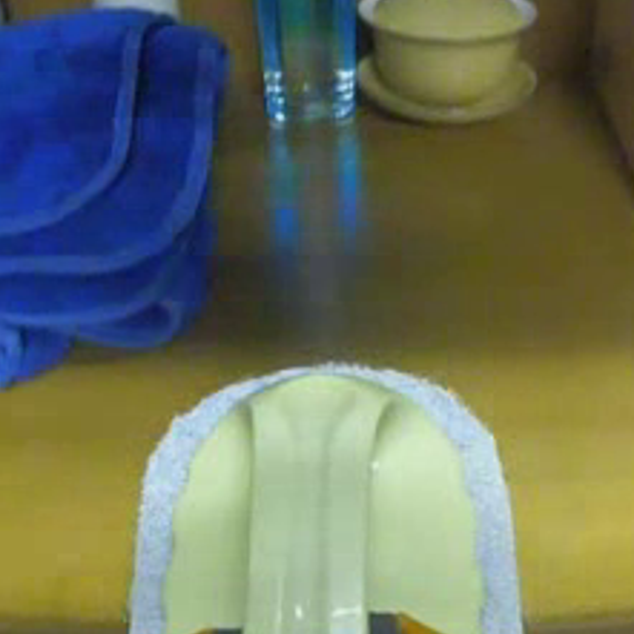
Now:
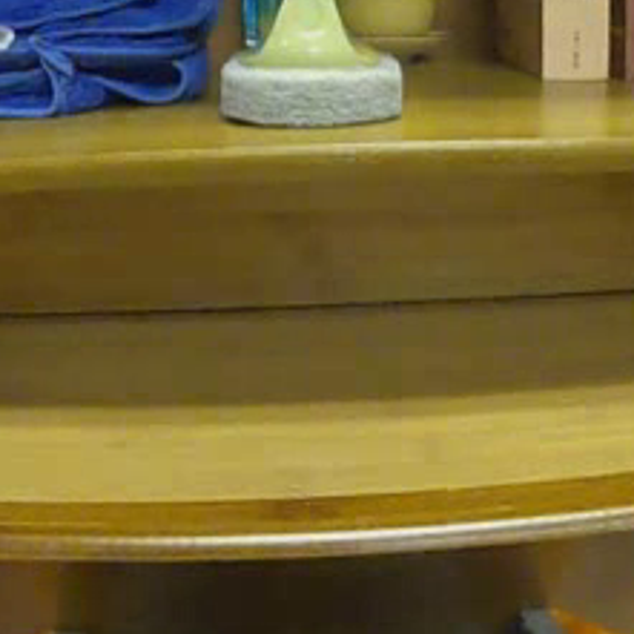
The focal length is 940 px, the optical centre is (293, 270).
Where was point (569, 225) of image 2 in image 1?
out of view
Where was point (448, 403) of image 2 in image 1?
out of view
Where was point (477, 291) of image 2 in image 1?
hidden
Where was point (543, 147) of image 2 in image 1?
out of view
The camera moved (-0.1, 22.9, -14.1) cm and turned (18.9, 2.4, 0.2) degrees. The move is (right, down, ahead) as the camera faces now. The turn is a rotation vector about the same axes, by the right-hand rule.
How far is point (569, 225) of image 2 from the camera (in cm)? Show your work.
In image 1: out of view, so can't triangulate
Estimated depth ≈ 46.8 cm
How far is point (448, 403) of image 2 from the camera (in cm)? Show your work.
In image 1: out of view, so can't triangulate
Estimated depth ≈ 39.4 cm
